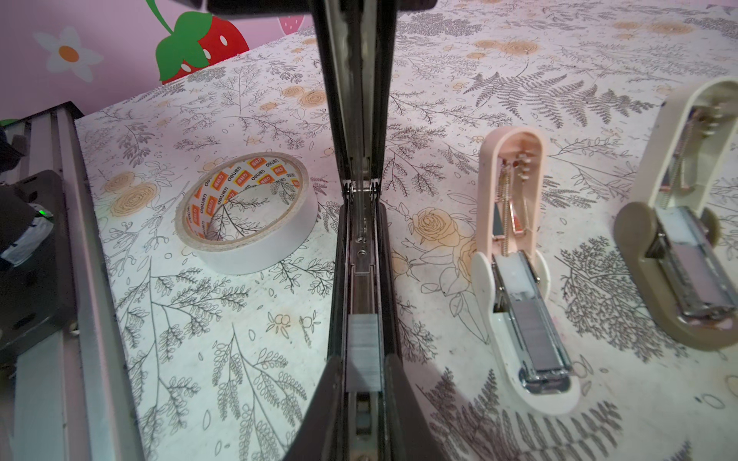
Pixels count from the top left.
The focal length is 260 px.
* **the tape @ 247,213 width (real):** 8.5 cm
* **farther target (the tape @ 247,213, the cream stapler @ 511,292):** the tape
